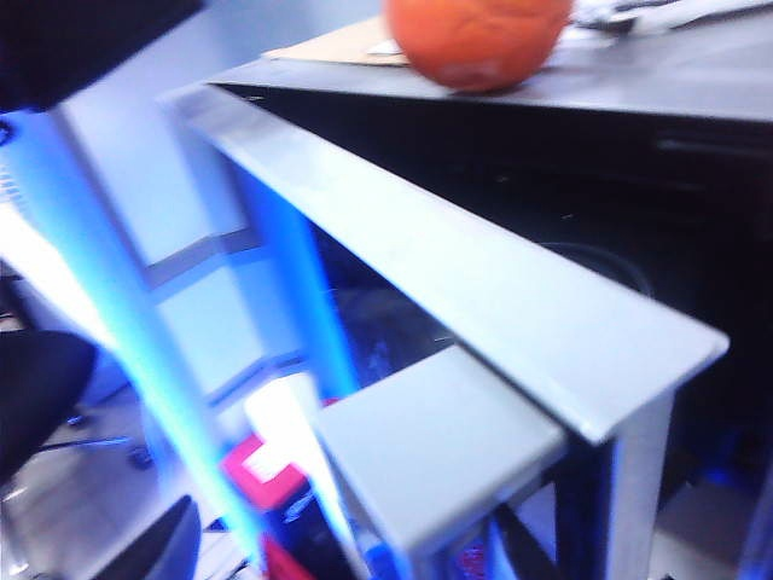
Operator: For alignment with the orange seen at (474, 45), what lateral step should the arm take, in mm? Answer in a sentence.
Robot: Relative to the jaws, the side-to-side position of the orange seen at (474, 45) is 35 mm to the right.
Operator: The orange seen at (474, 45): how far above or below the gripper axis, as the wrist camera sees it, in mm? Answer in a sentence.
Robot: In the end effector's frame, the orange seen at (474, 45)'s up/down displacement from the approach line is 53 mm up.
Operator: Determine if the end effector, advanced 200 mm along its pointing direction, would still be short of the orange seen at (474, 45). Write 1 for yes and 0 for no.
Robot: 0
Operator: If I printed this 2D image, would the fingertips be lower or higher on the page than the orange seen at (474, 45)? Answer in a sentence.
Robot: In the 2D image, the fingertips appear lower than the orange seen at (474, 45).
